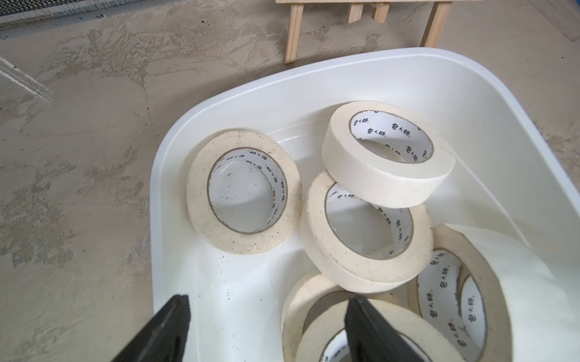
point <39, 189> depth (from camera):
26.3cm.
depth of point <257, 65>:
31.7cm.
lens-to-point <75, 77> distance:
30.2cm.
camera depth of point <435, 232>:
21.3cm.
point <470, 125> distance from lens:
23.2cm.
